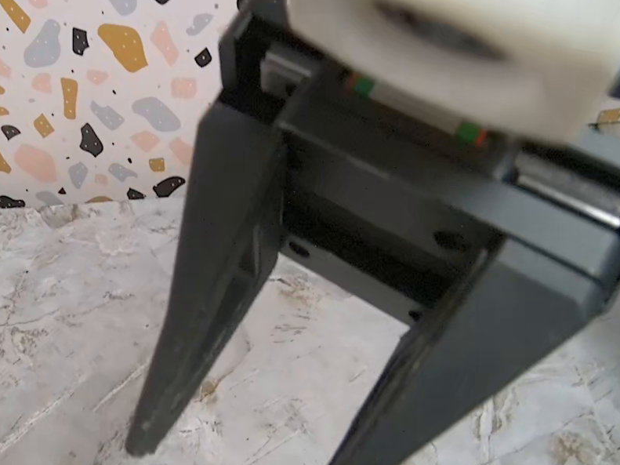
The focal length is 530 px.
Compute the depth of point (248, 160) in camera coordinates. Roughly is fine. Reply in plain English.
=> Along the camera's viewing axis, point (248, 160) is 12 cm out.
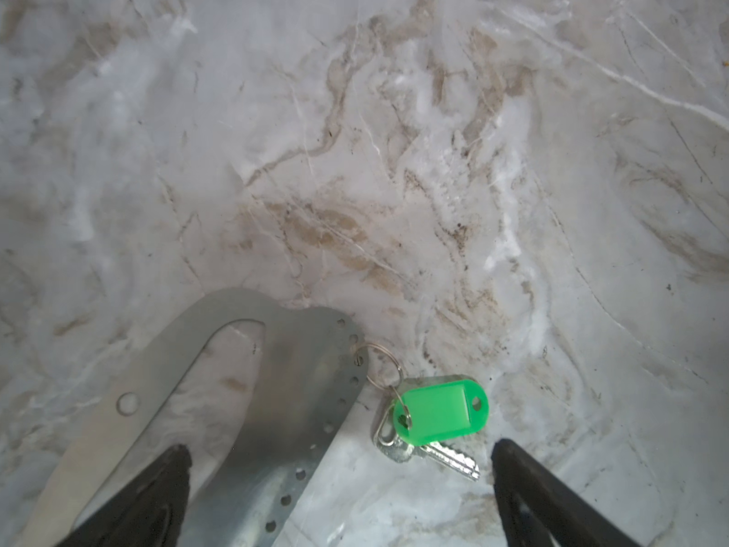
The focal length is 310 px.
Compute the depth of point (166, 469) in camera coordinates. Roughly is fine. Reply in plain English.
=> Along the camera's viewing axis, point (166, 469) is 7 cm out.
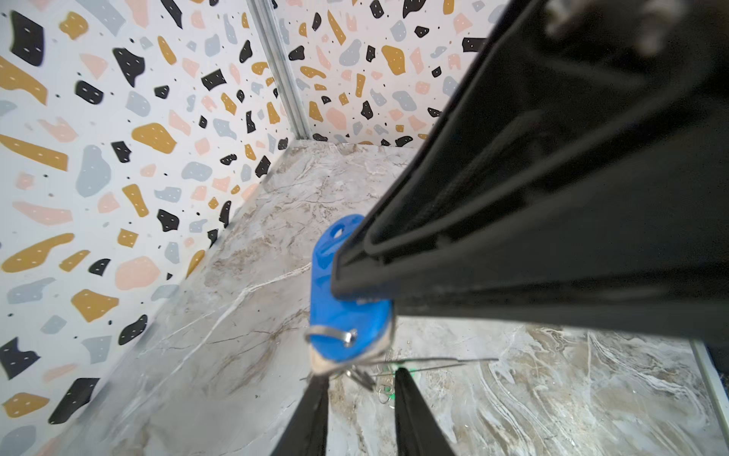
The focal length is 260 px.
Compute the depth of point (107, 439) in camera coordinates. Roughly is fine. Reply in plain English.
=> Along the camera's viewing axis, point (107, 439) is 33 cm out.
